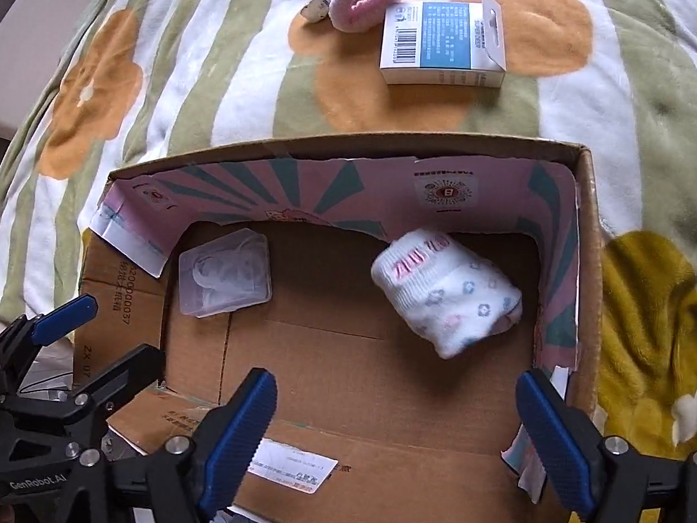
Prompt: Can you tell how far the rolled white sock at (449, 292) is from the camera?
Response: Approximately 16.5 centimetres.

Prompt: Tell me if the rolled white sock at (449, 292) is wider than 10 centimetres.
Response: No.

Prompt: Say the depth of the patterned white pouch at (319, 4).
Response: About 22.1 centimetres from the camera.

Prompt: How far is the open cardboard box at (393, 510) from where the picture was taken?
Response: It's 12.3 centimetres away.

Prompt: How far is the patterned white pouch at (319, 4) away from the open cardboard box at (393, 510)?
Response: About 35.8 centimetres apart.

